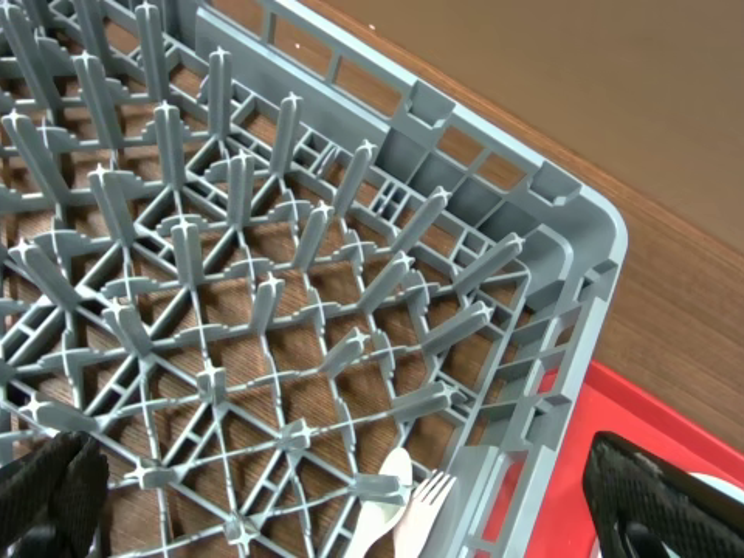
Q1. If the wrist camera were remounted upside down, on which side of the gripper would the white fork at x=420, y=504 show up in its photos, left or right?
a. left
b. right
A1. a. left

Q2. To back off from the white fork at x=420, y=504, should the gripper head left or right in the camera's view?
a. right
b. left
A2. b. left

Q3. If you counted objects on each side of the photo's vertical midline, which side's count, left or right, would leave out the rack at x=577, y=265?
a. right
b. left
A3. b. left

